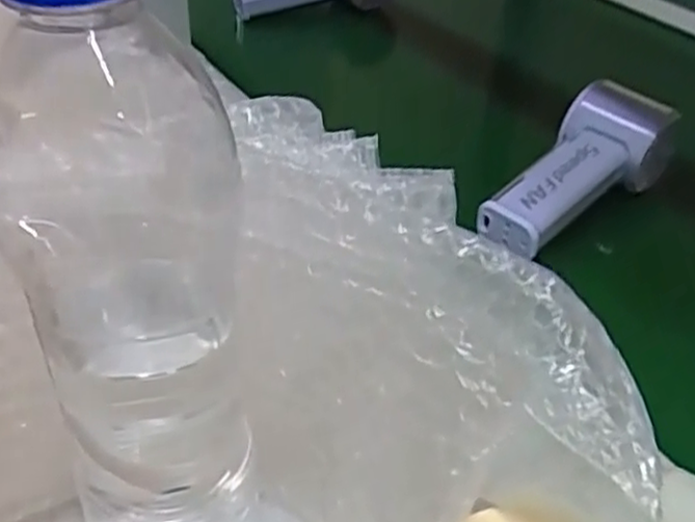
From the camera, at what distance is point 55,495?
293 mm

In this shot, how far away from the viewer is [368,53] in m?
0.85

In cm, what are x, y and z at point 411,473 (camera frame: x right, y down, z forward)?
(2.0, 6.6, 24.3)

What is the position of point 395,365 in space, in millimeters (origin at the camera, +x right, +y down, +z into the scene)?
(15, 32, 239)

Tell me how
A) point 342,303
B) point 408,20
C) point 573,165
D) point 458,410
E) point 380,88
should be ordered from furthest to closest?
point 380,88 → point 408,20 → point 573,165 → point 342,303 → point 458,410

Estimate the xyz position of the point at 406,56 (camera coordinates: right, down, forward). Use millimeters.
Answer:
(66, -227, 872)

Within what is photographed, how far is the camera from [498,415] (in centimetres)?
22.5

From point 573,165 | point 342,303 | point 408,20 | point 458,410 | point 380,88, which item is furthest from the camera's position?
point 380,88

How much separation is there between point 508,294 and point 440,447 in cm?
6.4

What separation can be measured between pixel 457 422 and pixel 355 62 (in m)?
0.70

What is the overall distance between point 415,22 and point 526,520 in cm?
63.4

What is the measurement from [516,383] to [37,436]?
0.17m

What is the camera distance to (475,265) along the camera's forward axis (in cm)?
26.8

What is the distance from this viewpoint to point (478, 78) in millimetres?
1005

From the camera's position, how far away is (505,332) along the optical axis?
0.878 feet

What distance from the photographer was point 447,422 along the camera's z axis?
227mm

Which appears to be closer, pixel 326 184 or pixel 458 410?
pixel 458 410

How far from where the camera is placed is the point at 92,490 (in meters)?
0.30

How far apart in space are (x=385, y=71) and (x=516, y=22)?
181 mm

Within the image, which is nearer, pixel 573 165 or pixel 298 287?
pixel 298 287

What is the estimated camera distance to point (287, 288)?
0.25 m

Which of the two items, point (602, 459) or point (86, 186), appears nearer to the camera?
point (602, 459)

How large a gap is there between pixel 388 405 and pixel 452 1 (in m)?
0.69
